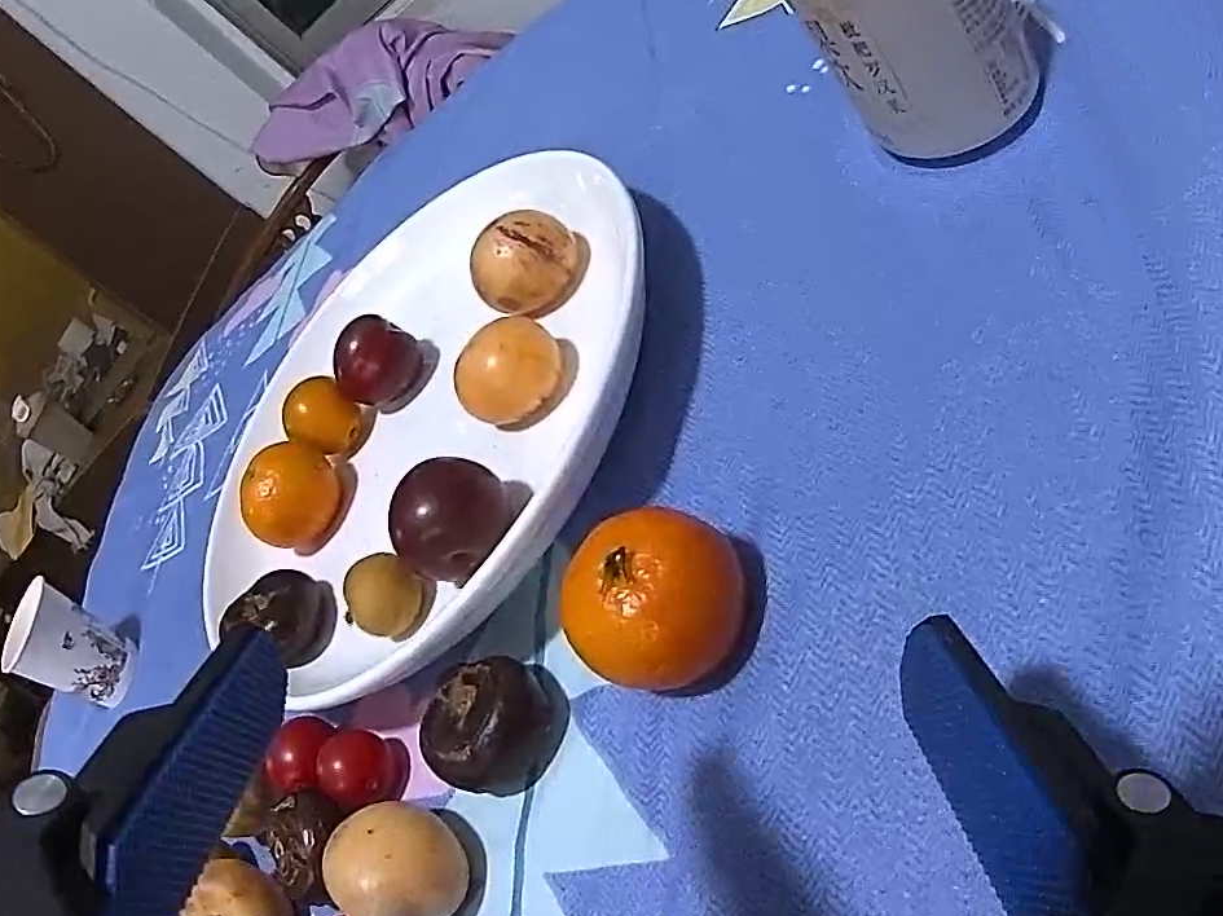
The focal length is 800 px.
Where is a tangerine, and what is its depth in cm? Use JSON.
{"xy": [652, 589], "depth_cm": 17.4}
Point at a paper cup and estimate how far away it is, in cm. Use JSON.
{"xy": [56, 642], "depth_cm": 40.4}
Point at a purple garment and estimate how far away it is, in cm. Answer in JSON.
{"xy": [386, 75], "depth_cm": 103.5}
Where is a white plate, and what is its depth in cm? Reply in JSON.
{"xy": [414, 280], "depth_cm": 39.4}
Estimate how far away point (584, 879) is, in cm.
17.7
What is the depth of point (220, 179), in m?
1.451
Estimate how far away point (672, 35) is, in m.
0.395
